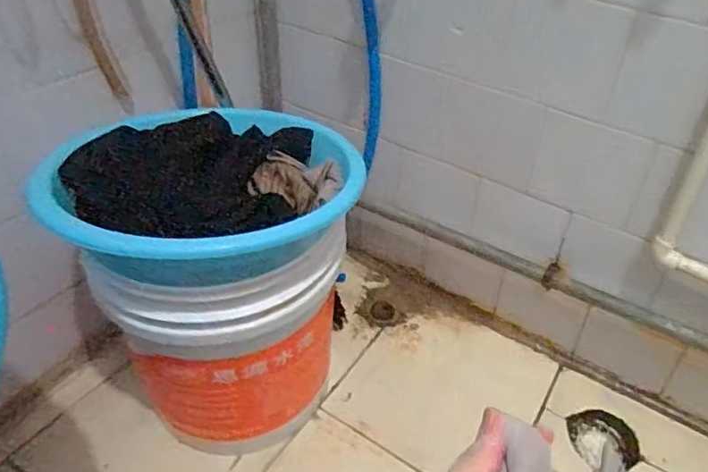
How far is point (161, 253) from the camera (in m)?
0.578
